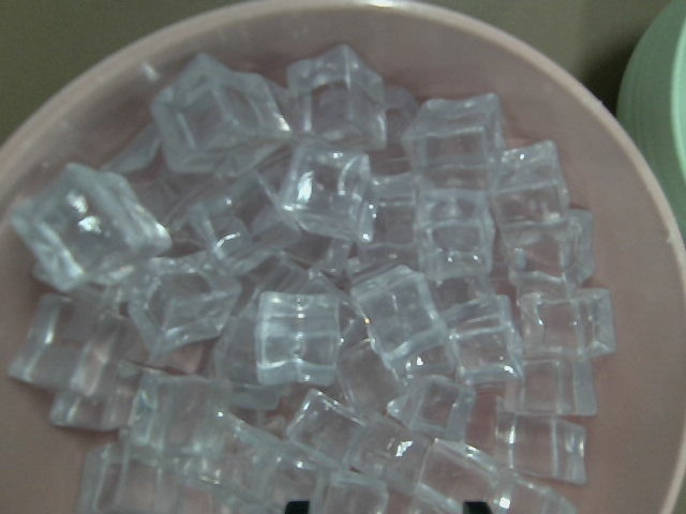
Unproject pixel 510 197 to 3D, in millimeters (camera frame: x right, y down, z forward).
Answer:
(50, -17, 149)

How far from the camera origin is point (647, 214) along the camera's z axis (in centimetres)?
13.9

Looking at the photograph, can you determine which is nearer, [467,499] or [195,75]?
[195,75]

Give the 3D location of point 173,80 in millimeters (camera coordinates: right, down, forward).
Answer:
(-39, -40, 113)

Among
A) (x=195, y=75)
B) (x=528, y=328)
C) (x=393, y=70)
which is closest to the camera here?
(x=195, y=75)

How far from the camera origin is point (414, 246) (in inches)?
6.04

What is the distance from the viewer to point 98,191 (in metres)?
0.117

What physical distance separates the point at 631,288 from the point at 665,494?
0.207ft

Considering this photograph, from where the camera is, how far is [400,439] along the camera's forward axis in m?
0.168

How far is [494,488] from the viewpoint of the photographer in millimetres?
173

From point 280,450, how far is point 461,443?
63 mm

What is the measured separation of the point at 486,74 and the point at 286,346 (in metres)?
0.096

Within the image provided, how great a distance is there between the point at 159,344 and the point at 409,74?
0.104 metres

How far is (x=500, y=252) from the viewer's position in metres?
0.165

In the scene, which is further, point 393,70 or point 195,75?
point 393,70

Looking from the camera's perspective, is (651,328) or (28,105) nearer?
(651,328)

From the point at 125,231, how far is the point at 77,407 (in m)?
0.059

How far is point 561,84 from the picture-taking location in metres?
0.126

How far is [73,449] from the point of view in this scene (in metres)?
0.150

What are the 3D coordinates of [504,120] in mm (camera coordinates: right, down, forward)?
(46, -39, 142)

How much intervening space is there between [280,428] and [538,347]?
0.091 metres

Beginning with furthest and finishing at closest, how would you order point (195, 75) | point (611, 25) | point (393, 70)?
point (611, 25) → point (393, 70) → point (195, 75)

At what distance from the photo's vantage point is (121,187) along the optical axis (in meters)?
0.122
